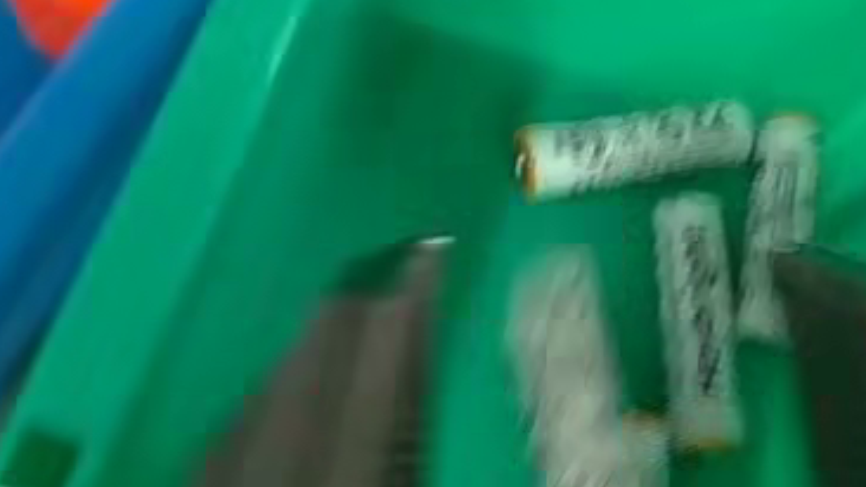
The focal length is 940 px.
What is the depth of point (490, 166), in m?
0.193
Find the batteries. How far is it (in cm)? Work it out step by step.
Location: (632, 147)
Edges: (632, 112), (641, 180)
Span in the image = √((641 − 632)² + (180 − 112)²) = 69 px
True span ≈ 1.4 cm
Depth = focal length × true span ÷ span in the image = 940 × 1.4 ÷ 69 = 19.1 cm
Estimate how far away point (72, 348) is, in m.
0.092
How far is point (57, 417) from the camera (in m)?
0.090
